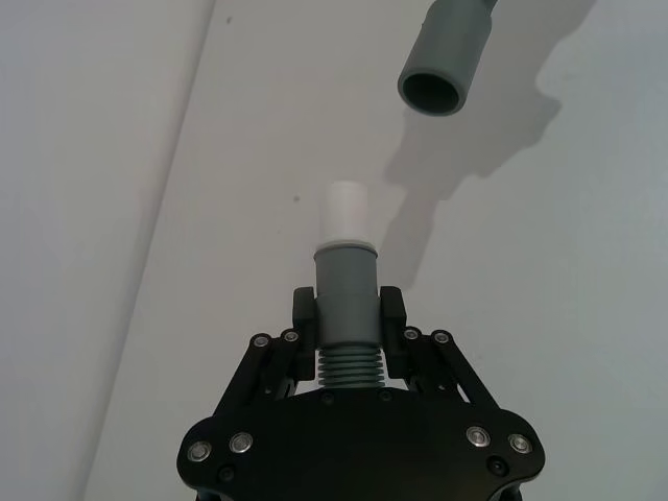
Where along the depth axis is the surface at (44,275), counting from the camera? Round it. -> 34 cm
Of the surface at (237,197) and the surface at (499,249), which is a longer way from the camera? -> the surface at (237,197)
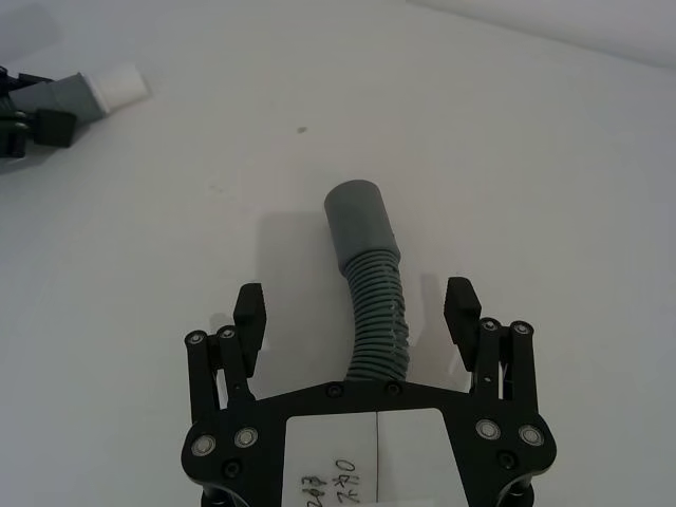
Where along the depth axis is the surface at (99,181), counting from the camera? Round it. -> 21 cm
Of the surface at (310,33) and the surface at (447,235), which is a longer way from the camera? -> the surface at (310,33)
